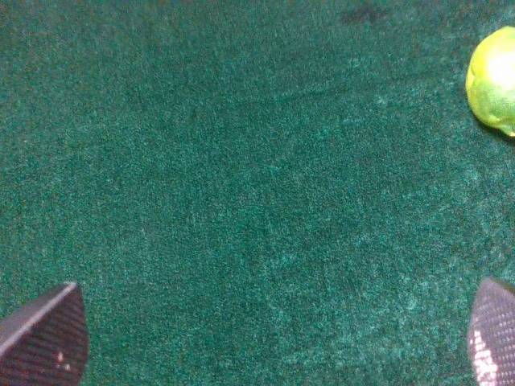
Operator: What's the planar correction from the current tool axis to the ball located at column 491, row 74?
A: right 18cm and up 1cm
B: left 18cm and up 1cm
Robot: A
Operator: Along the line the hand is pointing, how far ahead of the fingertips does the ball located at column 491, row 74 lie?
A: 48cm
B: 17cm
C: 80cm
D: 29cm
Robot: D
